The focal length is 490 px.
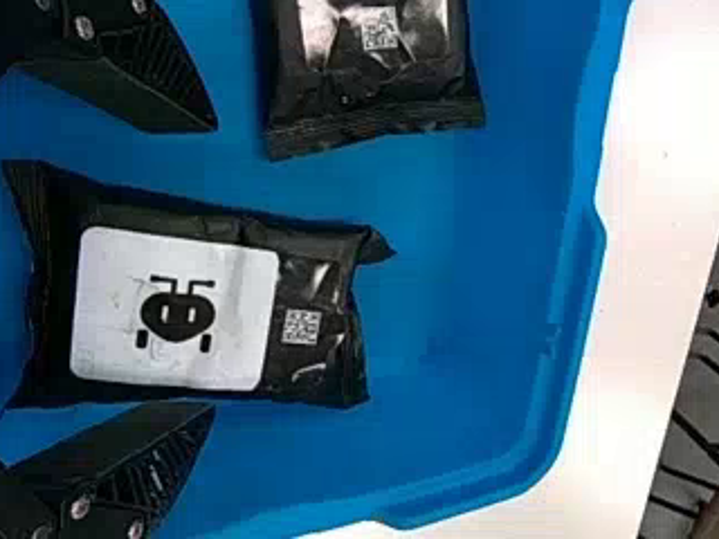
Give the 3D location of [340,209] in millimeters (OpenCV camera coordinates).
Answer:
(-8, -26, 215)

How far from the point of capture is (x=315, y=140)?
0.615ft

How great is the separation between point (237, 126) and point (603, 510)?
383mm

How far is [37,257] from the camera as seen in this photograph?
6.55 inches

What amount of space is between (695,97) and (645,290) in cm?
12.0

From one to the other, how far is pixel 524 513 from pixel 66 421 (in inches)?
11.41

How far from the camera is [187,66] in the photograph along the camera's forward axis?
15.2 cm

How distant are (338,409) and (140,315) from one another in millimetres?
99

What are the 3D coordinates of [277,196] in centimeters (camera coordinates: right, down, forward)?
(-3.4, -3.0, 20.4)

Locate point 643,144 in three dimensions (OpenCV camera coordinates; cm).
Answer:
(16.3, -7.2, 26.6)

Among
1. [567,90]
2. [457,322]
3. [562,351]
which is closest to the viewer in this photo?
[567,90]

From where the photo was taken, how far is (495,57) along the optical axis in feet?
0.65

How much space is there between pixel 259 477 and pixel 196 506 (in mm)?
24

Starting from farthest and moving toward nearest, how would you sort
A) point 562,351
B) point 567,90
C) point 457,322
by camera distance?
point 457,322, point 562,351, point 567,90

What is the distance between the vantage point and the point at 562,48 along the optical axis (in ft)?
0.55

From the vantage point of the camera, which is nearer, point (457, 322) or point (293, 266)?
point (293, 266)

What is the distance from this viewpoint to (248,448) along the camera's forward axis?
0.21 m

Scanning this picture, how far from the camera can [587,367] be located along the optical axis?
30.9cm

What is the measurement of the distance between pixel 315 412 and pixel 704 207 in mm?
275

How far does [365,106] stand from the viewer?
0.19 meters

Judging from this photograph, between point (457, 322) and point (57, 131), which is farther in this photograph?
point (457, 322)

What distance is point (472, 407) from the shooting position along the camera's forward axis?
0.23 m
